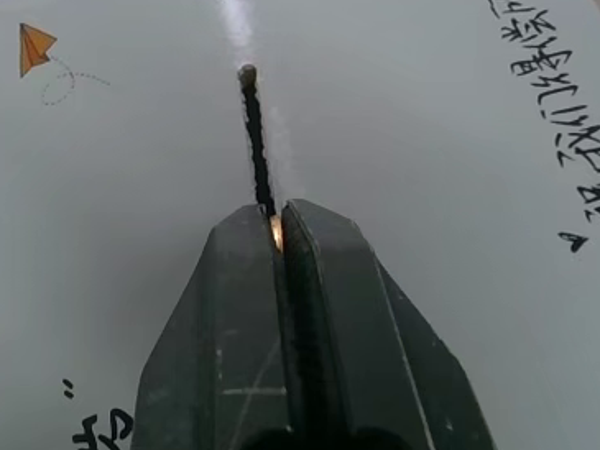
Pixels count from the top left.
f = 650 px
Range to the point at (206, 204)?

Around 11.5 centimeters.

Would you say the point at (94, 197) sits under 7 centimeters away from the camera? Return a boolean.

False

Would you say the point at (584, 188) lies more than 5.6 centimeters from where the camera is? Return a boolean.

True

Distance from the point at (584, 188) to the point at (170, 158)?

Around 7.4 centimeters.

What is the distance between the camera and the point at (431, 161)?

Around 12.1 centimeters.

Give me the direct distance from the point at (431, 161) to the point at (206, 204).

Around 4.2 centimeters.

